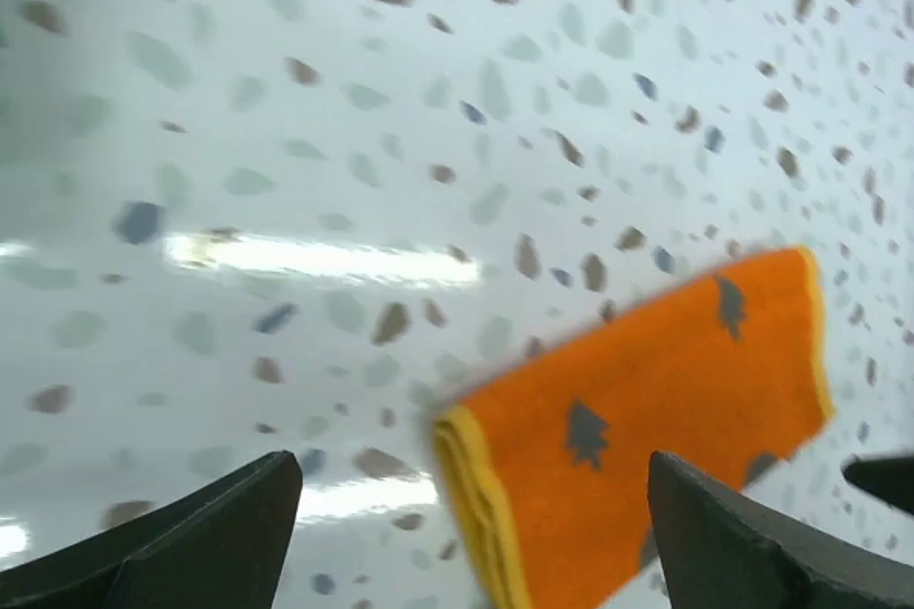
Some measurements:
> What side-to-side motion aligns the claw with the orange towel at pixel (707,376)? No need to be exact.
My estimate is 12 centimetres to the right.
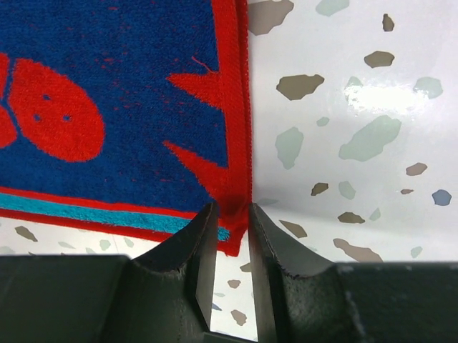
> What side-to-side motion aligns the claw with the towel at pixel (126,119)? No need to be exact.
My estimate is 5 centimetres to the left.
